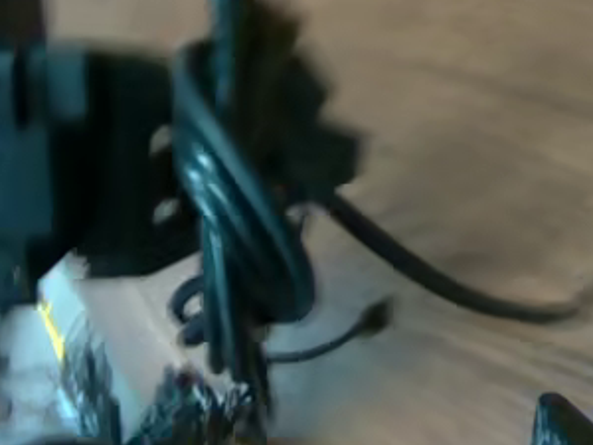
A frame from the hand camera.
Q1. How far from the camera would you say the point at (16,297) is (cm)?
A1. 16.5

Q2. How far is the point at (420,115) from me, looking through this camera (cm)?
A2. 39.6

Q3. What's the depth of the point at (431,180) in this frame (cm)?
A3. 37.8

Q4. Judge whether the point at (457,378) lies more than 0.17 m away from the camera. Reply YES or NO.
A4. YES

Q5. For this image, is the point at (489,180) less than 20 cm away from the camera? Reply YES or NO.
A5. NO

